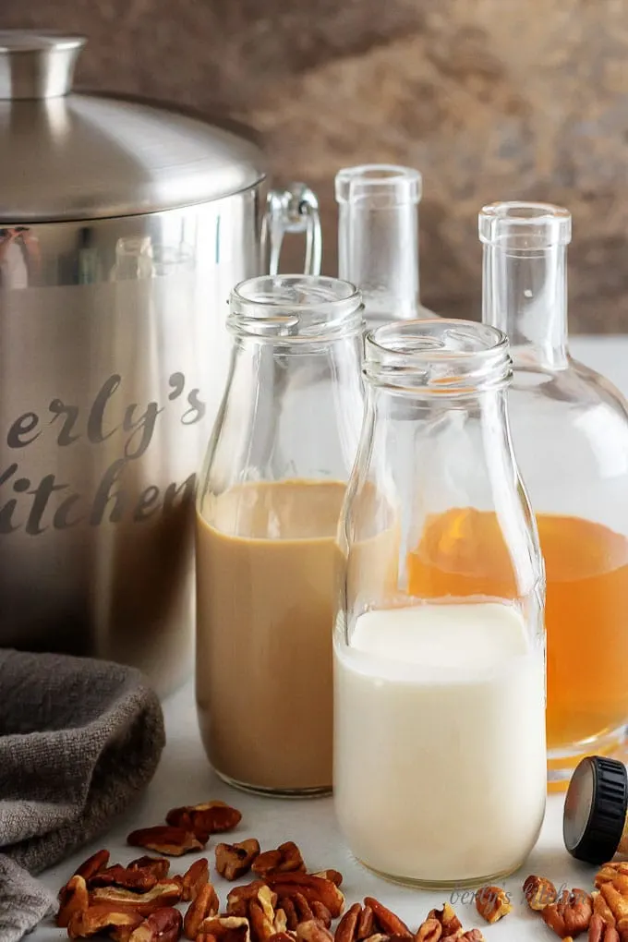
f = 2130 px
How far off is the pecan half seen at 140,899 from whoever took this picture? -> about 62.0 cm
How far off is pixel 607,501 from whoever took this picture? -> about 67.7 cm
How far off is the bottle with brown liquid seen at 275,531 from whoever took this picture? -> about 67.7 cm
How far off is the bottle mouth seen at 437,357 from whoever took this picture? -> about 60.1 cm
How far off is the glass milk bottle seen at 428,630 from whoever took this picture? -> about 63.3 cm
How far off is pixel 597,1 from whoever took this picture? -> about 85.7 cm
